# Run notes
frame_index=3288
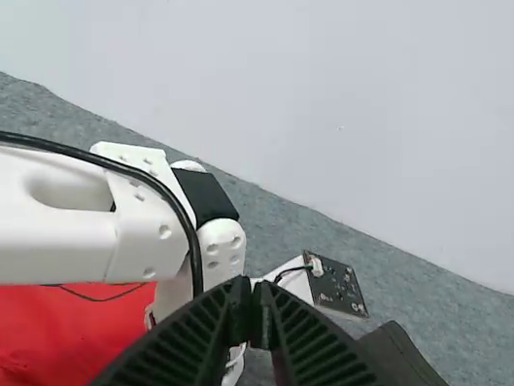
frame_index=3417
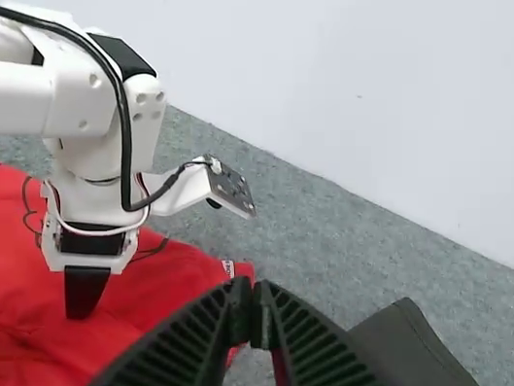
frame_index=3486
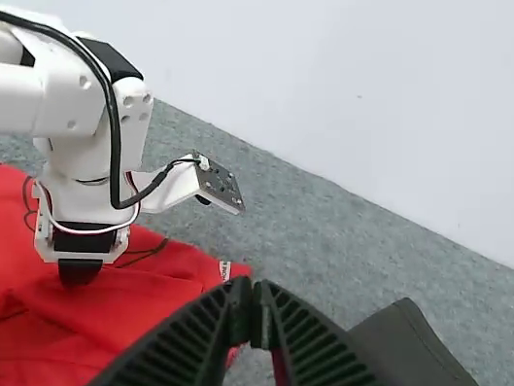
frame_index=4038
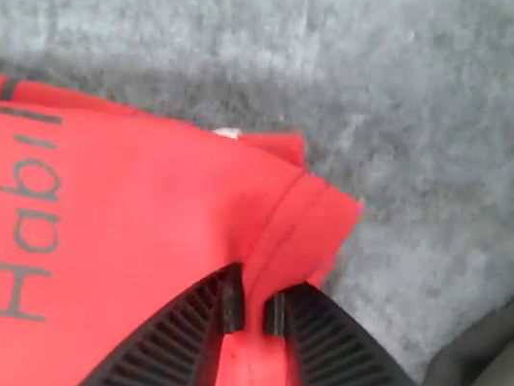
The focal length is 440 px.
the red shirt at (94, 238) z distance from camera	5.4 inches
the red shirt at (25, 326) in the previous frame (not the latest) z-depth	12.1 inches
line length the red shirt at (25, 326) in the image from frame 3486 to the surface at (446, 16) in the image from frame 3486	19.8 inches
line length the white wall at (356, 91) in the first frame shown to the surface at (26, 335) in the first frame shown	17.4 inches
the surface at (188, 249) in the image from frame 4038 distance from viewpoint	5.4 inches
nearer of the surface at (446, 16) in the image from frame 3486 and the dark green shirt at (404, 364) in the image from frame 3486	the dark green shirt at (404, 364) in the image from frame 3486
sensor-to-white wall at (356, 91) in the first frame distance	22.1 inches
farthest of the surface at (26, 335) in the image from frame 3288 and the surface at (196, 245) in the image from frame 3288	the surface at (26, 335) in the image from frame 3288
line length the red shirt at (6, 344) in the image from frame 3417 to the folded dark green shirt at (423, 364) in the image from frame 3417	13.2 inches
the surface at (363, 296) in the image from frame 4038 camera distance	5.9 inches
